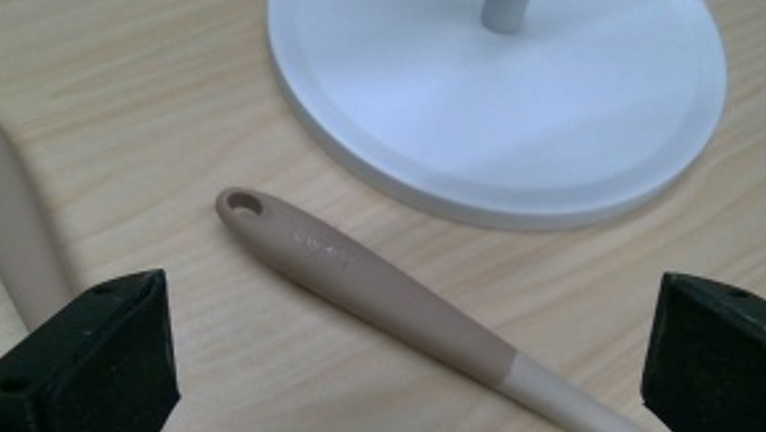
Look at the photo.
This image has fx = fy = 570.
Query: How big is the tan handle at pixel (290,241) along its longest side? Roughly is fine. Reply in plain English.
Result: A ruler laid along the tan handle at pixel (290,241) would read about 12 centimetres.
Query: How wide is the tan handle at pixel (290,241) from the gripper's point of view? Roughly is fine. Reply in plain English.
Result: In reality, the tan handle at pixel (290,241) is 2 centimetres wide.
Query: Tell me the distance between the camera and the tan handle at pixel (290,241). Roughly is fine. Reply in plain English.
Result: From the lens, the tan handle at pixel (290,241) is about 20 centimetres away.
